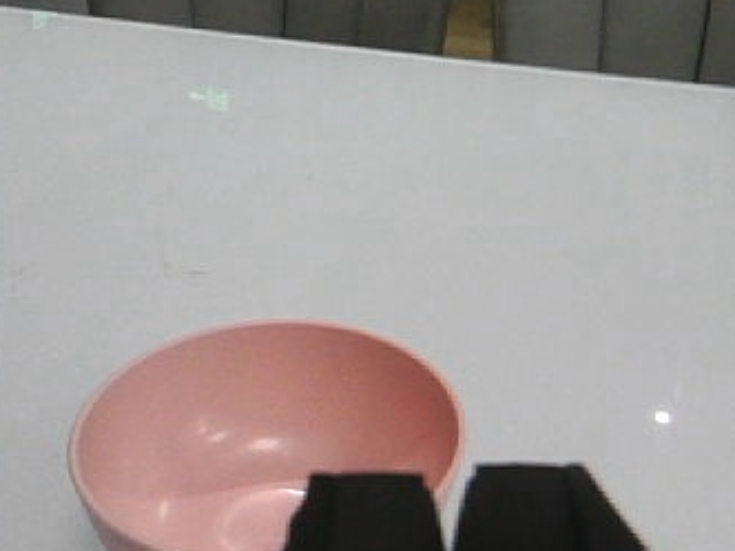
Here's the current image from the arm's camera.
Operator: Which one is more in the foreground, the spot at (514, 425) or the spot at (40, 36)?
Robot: the spot at (514, 425)
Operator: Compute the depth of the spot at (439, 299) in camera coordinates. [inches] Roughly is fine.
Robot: roughly 22 inches
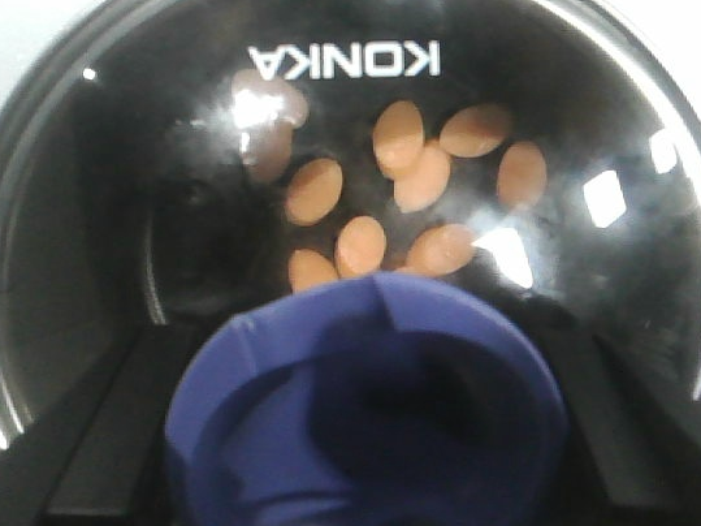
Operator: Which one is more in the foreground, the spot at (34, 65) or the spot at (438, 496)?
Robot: the spot at (438, 496)
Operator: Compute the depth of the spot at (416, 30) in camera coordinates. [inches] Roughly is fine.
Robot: roughly 6 inches
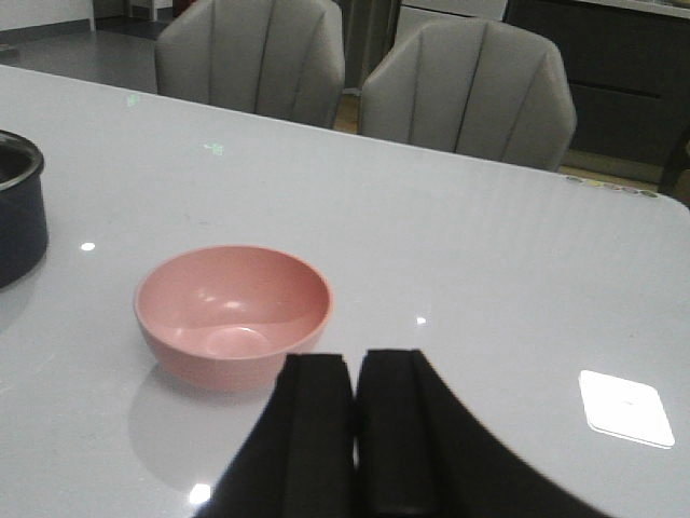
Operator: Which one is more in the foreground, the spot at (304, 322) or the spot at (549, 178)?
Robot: the spot at (304, 322)
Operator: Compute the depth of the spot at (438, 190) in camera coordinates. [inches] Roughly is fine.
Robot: roughly 29 inches
